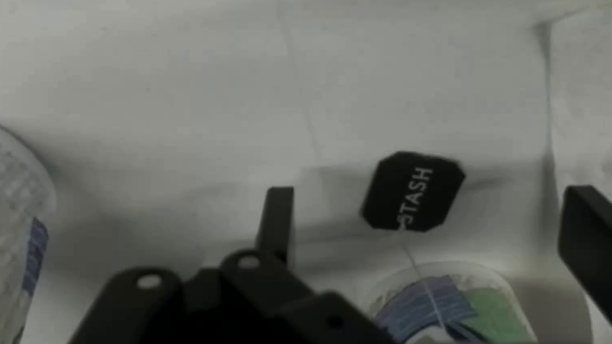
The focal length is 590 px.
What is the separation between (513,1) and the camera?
0.482ft

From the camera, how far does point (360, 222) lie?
0.201 meters

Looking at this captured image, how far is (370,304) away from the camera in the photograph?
0.219 meters

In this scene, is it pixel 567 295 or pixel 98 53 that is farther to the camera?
pixel 567 295

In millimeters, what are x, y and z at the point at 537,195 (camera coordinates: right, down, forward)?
(76, 8, 194)

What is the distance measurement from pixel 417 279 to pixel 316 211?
0.046 m

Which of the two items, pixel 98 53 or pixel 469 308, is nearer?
pixel 98 53

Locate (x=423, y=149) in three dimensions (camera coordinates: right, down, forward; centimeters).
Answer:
(3.6, -0.7, 18.0)

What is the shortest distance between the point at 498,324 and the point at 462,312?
0.013 m

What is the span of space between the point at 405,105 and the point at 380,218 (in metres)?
0.046

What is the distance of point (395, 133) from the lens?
0.576ft

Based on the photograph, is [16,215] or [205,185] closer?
[16,215]

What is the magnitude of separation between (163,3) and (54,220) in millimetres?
91

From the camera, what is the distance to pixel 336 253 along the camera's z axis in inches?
8.33

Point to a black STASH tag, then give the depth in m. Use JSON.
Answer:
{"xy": [412, 191], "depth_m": 0.191}

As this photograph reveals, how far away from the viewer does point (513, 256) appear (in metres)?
0.214

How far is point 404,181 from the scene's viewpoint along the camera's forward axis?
7.41 inches

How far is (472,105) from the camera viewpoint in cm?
16.9
